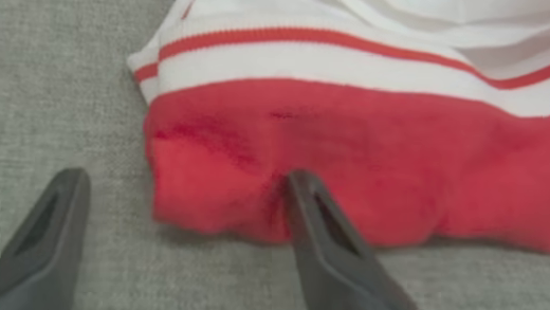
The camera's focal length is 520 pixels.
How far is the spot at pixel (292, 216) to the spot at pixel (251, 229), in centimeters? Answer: Around 1.2cm.
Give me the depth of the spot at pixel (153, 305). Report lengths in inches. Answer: Around 3.8in.
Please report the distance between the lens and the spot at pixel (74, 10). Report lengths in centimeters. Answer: 13.6cm, roughly.
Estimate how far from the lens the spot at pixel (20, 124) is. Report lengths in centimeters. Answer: Depth: 11.0cm.
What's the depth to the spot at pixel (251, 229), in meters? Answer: Approximately 0.107m.
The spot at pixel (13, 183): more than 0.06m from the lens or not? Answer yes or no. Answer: yes
